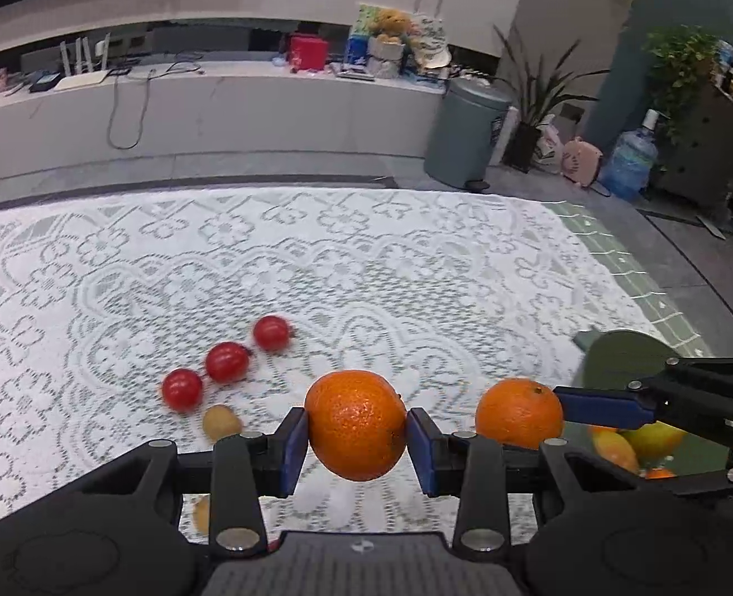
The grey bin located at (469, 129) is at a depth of 1.421 m.
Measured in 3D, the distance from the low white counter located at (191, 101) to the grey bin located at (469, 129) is 1.001 m.
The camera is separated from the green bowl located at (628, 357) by 0.323 m.
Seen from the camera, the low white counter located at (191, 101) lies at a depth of 1.254 m.
